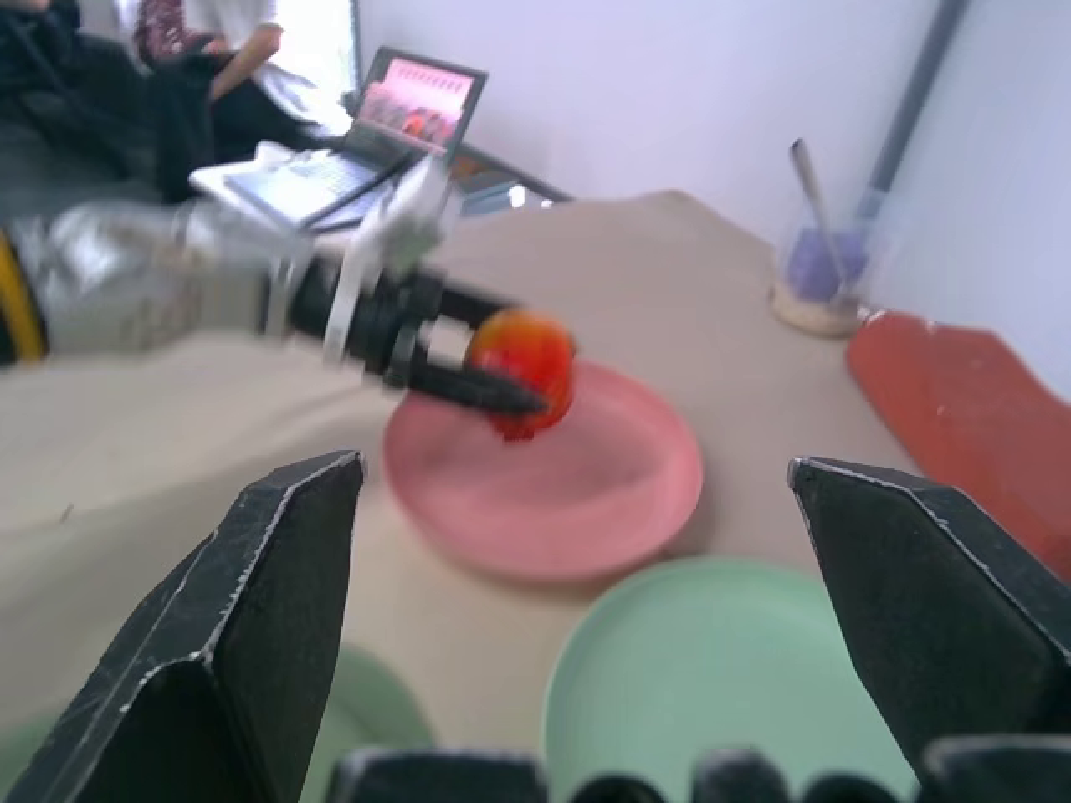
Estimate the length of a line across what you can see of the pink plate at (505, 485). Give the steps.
Physical size ~ 18.3 cm
Edge pixels: (402, 506), (697, 447)
Size in pixels = sqrt((697 - 402)**2 + (506 - 447)**2) = 301 px
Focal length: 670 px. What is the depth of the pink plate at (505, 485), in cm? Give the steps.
Distance = focal length * physical size / size in pixels = 670 * 18.3 / 301 = 40.7 cm
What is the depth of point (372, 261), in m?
0.326
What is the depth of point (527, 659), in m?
0.307
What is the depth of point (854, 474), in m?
0.086
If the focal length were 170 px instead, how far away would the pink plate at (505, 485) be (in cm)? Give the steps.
Distance = focal length * physical size / size in pixels = 170 * 18.3 / 301 = 10.3 cm
